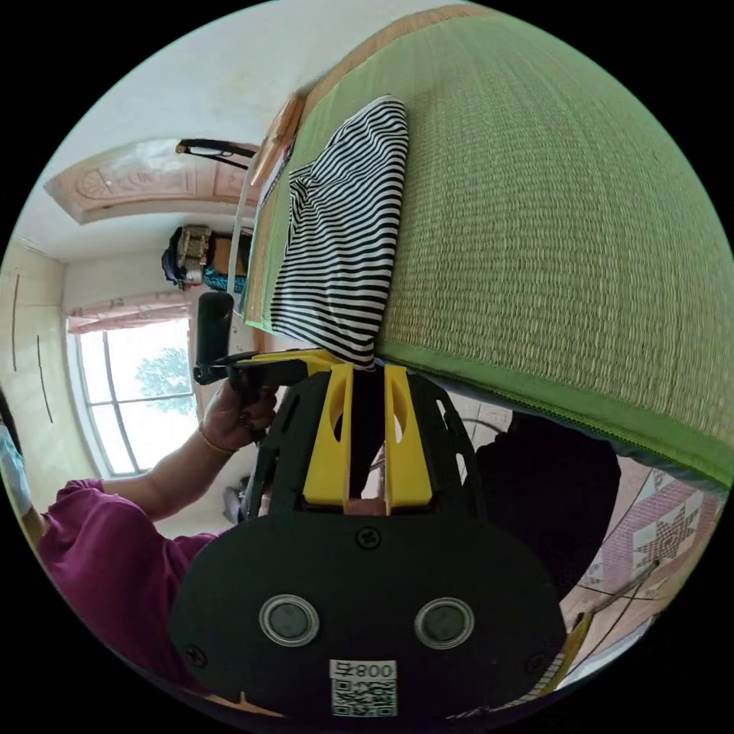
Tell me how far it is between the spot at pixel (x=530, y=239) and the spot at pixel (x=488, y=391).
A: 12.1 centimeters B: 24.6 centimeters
A: 12.1 centimeters
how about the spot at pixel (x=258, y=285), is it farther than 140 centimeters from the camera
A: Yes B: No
B: No
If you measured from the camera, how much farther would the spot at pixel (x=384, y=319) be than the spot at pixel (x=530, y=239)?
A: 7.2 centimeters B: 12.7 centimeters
B: 12.7 centimeters
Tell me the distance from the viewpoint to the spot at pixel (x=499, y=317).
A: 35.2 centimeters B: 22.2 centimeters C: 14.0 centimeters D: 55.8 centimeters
C: 14.0 centimeters
